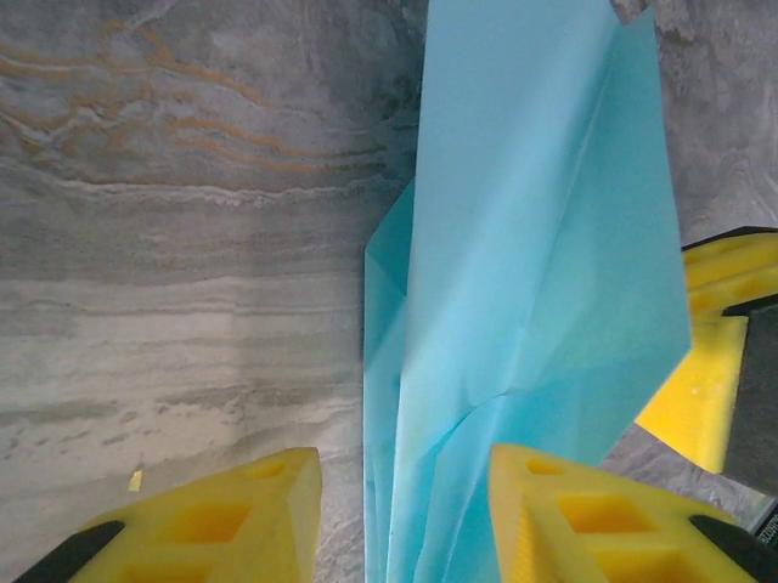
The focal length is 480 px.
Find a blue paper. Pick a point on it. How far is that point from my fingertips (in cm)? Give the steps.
Where the fingertips would meet: pixel (401, 471), depth ≈ 9.3 cm
Blue paper: pixel (528, 318), depth ≈ 11.5 cm
Forward = object depth − fingertip depth = 11.5 − 9.3 = 2.2 cm
Right of the fingertips ≈ 3.1 cm
Down from the fingertips ≈ -2.9 cm
Straight-line distance = √(forward² + right² + down²) = √(2.2² + 3.1² + (-2.9)²) = 4.8 cm
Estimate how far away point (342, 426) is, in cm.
10.5
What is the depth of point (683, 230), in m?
0.187
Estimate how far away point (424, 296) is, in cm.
9.5
